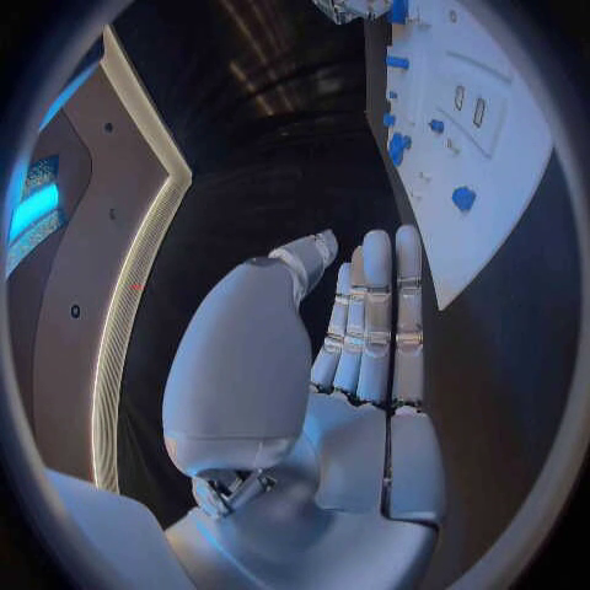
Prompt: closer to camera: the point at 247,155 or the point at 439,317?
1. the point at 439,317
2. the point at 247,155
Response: 1

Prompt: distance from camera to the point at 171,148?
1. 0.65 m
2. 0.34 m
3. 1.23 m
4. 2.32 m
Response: 3

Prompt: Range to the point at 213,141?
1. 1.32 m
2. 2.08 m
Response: 1

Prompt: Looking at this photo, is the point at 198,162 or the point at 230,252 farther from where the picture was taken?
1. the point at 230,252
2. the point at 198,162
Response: 2

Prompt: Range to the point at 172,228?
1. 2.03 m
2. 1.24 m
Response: 2

